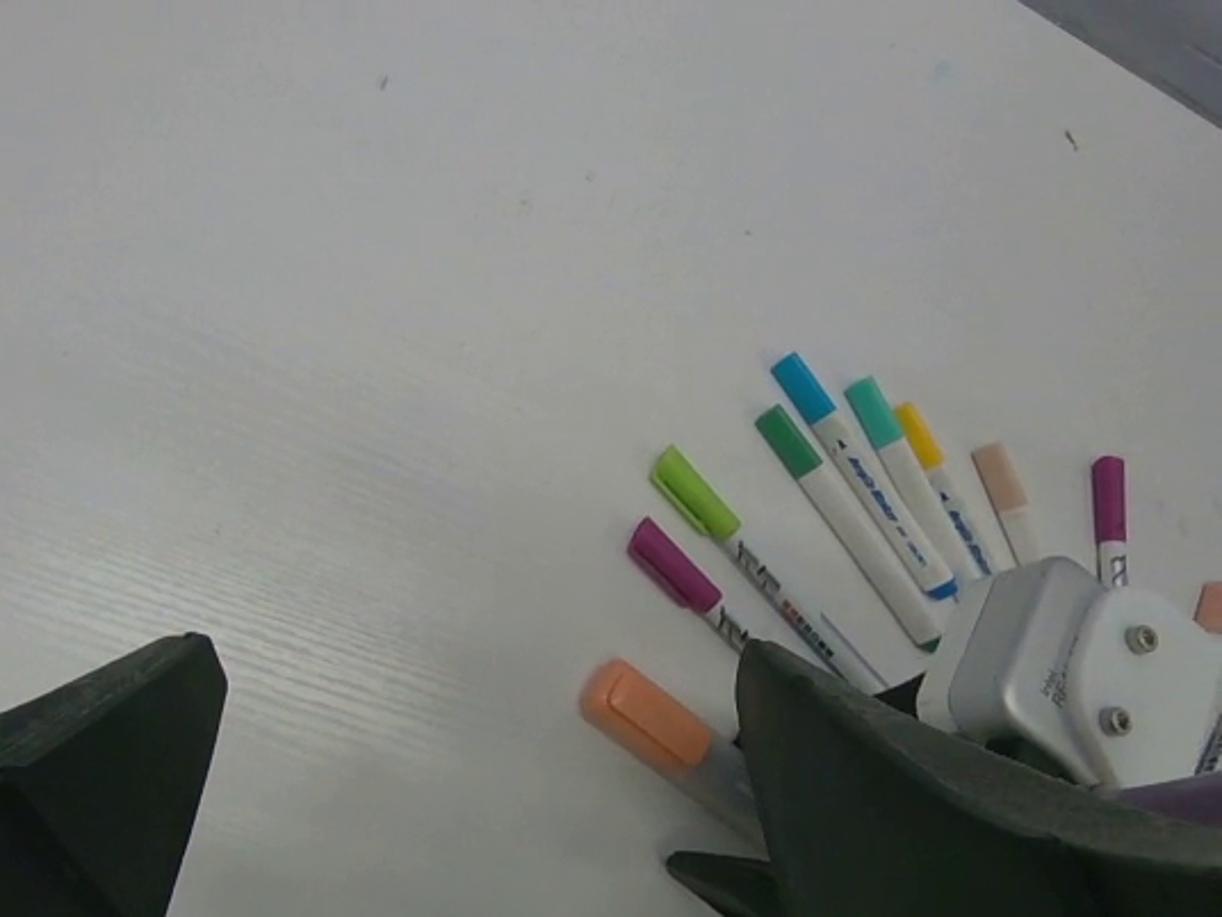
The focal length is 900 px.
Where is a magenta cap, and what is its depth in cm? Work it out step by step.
Pixel: (657, 553)
Edge pixels: (634, 531), (710, 607)
Span in the image = √((710 − 634)² + (607 − 531)²) = 107 px
True span ≈ 4.1 cm
Distance = focal length × true span / span in the image = 900 × 4.1 / 107 = 34.5 cm
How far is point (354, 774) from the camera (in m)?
0.29
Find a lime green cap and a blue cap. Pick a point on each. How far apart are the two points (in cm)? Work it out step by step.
Lime green cap: pixel (678, 480), depth ≈ 34.3 cm
Blue cap: pixel (803, 388), depth ≈ 37.3 cm
Difference across the image ≈ 7.1 cm
Depth difference = 37.3 − 34.3 = 3.0 cm
Distance = √(difference across the image² + depth difference²) = √(7.1² + 3.0²) = 7.7 cm
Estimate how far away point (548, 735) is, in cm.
31.5
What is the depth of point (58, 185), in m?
0.30
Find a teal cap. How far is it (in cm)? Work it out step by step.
Pixel: (869, 404)
Edge pixels: (858, 381), (889, 443)
Span in the image = √((889 − 858)² + (443 − 381)²) = 69 px
True span ≈ 2.9 cm
Distance = focal length × true span / span in the image = 900 × 2.9 / 69 = 37.8 cm
